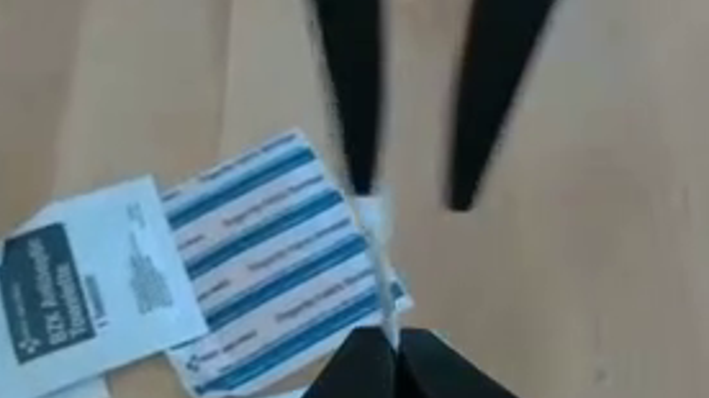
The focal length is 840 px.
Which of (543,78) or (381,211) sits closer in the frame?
(381,211)

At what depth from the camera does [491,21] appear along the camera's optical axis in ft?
0.347

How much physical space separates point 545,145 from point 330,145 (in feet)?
0.194

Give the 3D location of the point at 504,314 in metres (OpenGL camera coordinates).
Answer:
(0.037, -0.029, -0.208)

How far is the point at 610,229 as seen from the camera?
21.8cm

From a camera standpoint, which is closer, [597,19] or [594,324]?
[594,324]

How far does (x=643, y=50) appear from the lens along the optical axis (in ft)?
0.809

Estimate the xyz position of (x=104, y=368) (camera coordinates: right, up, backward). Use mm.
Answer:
(-61, -41, -202)

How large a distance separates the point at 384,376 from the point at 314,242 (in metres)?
0.131

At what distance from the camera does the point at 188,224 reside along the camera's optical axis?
223 mm

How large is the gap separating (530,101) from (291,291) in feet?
0.286

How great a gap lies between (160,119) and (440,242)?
8.8 cm

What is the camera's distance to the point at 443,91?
0.242m

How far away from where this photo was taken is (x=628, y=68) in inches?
9.60

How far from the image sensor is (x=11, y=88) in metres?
0.248

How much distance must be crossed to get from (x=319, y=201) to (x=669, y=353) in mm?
95

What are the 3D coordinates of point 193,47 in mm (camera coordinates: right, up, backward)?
(-48, 45, -253)

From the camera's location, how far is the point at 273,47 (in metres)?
0.252

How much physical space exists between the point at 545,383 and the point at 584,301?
24 mm

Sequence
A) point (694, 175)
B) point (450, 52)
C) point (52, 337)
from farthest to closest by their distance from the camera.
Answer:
point (450, 52)
point (694, 175)
point (52, 337)

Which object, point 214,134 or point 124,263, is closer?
point 124,263

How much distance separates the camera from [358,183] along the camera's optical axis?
11.4cm

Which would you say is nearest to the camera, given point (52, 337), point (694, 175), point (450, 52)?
point (52, 337)
